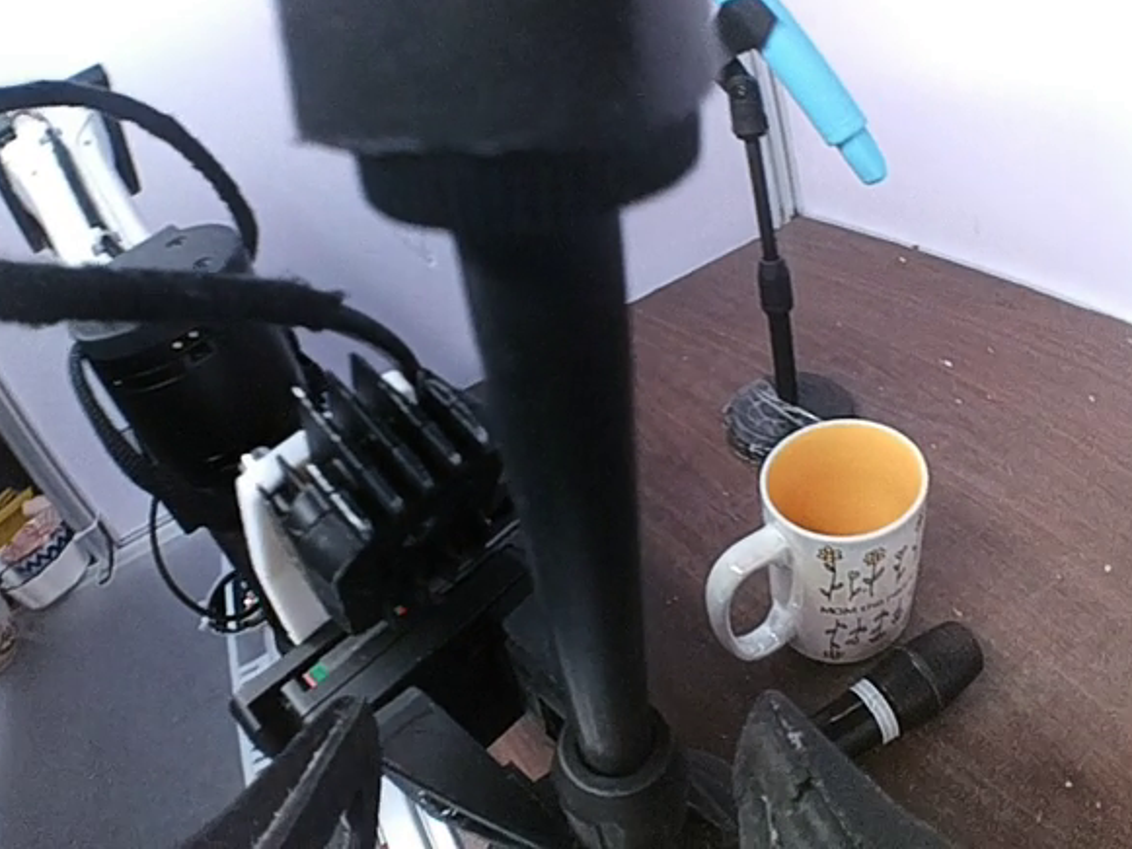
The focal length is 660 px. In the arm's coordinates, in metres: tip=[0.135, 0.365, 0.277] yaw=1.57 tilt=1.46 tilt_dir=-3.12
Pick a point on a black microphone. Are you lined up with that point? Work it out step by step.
Black microphone: at (928, 672)
Going straight down, the gripper lands at: (570, 752)
Error right in the picture ≈ 0.131 m
Error up in the picture ≈ 0.108 m
Picture right, in the arm's axes = (cos(yaw), sin(yaw)) = (cos(1.57), sin(1.57)) = (0.001, 1.000)
Picture up, in the arm's axes = (-sin(yaw), cos(yaw)) = (-1.000, 0.001)
Move = error right · picture right + error up · picture up = 0.131 · (0.001, 1.000) + 0.108 · (-1.000, 0.001) = (-0.108, 0.131) m
Target = tip + move = (0.135, 0.365) + (-0.108, 0.131) = (0.027, 0.496) m
Length of the move = √((-0.108)² + 0.131²) = 0.170 m
Lined up (within 0.02 m)? 0.170 ≥ 0.02, so no
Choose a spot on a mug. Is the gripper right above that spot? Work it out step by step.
Mug: at (844, 483)
Going straight down, the gripper lands at: (570, 752)
Error right in the picture ≈ 0.122 m
Error up in the picture ≈ 0.218 m
Picture right, in the arm's axes = (cos(yaw), sin(yaw)) = (cos(1.57), sin(1.57)) = (0.001, 1.000)
Picture up, in the arm's axes = (-sin(yaw), cos(yaw)) = (-1.000, 0.001)
Move = error right · picture right + error up · picture up = 0.122 · (0.001, 1.000) + 0.218 · (-1.000, 0.001) = (-0.218, 0.122) m
Target = tip + move = (0.135, 0.365) + (-0.218, 0.122) = (-0.083, 0.487) m
Length of the move = √((-0.218)² + 0.122²) = 0.250 m
Lined up (within 0.02 m)? 0.250 ≥ 0.02, so no
